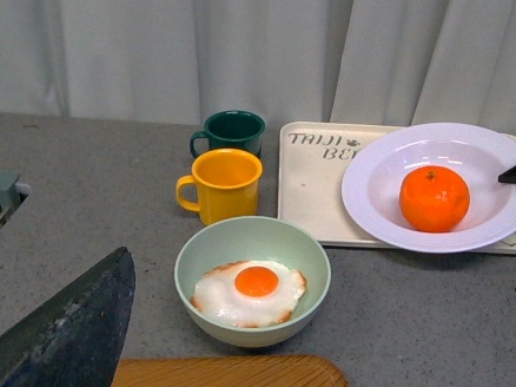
Input: I need the width of the orange at (434, 195).
Output: Just about 7.4 centimeters.
